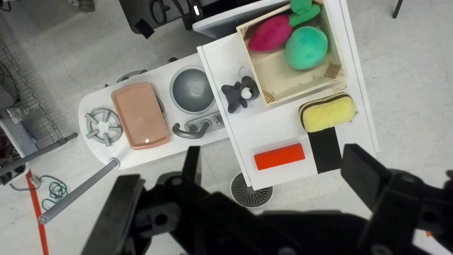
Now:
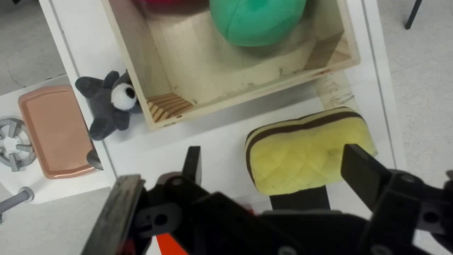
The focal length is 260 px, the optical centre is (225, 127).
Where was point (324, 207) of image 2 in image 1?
[334, 139]
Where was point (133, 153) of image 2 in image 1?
[241, 119]
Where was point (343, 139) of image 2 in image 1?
[342, 106]
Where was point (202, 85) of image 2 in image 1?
[276, 85]
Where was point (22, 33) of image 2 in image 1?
[76, 38]
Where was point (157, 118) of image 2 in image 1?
[268, 101]
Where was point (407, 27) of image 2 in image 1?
[394, 16]
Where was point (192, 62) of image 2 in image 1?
[271, 74]
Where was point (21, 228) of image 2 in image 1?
[82, 198]
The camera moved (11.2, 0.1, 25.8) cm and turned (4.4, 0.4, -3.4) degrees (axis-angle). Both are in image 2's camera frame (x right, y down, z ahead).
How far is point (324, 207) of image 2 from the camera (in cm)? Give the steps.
In image 1: (334, 139)
Lens distortion: small
With the camera's turn undone = (334, 139) rotated by (-4.4, -0.4, 3.4) degrees = (331, 165)
Disparity in y = 165 − 207 = -42 px
Pixels from centre = 165 − 127 = 38 px
Depth = (focal length × move down − pixels from centre × move ahead) / disparity = (260 × 0.1 − 38 × 25.8) / (-42) = (26 − 980.4) / (-42) = -954.4 / (-42) = 22.7 cm
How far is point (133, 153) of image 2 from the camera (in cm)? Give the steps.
In image 1: (241, 119)
Lens distortion: small
With the camera's turn undone = (241, 119) rotated by (-4.4, -0.4, 3.4) degrees = (239, 140)
Disparity in x = 239 − 133 = 106 px
Pixels from centre = 239 − 225 = 14 px
Depth = (focal length × move right − pixels from centre × move ahead) / disparity = (260 × 11.2 − 14 × 25.8) / 106 = (2912 − 361.2) / 106 = 2550.8 / 106 = 24.1 cm
